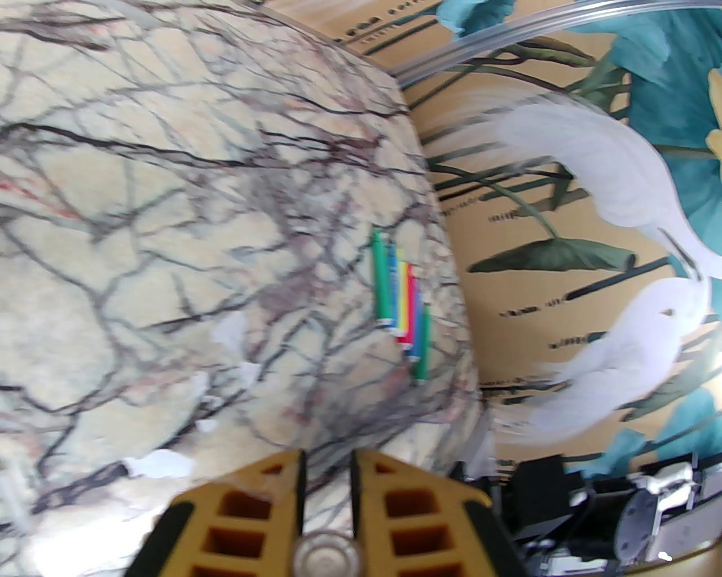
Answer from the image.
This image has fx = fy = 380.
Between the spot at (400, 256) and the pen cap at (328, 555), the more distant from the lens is the spot at (400, 256).
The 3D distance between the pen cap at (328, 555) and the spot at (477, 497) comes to 0.032 metres.
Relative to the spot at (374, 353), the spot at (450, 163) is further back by 0.289 metres.
